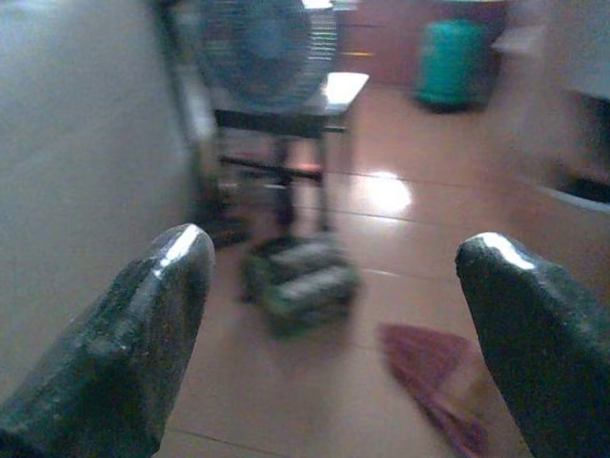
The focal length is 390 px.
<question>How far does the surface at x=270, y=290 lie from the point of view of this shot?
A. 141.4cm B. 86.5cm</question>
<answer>B.</answer>
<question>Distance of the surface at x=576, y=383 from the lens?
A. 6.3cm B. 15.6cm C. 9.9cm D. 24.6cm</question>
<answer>A.</answer>
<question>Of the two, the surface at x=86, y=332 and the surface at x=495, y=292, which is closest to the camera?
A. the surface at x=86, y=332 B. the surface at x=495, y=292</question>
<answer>A.</answer>
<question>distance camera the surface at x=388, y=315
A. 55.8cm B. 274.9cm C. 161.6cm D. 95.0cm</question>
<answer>D.</answer>
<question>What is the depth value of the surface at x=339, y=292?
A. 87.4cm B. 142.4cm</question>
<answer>A.</answer>
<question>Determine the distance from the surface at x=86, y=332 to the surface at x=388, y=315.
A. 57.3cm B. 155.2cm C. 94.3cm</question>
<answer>C.</answer>
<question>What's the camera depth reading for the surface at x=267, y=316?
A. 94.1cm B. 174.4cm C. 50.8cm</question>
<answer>A.</answer>
